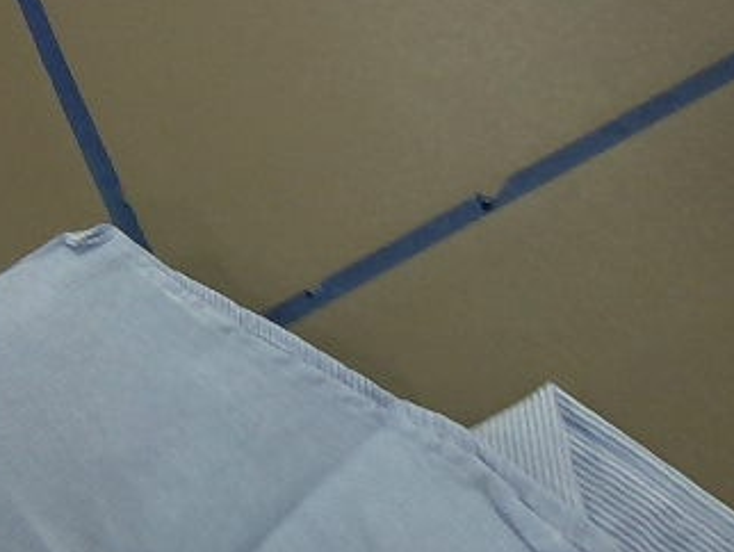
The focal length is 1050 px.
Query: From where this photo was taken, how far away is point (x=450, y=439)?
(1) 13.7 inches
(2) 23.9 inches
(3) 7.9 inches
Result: 1
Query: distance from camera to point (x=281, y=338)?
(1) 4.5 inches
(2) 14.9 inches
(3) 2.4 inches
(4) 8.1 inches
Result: 2
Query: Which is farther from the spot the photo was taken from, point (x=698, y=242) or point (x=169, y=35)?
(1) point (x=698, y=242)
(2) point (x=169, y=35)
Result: 2
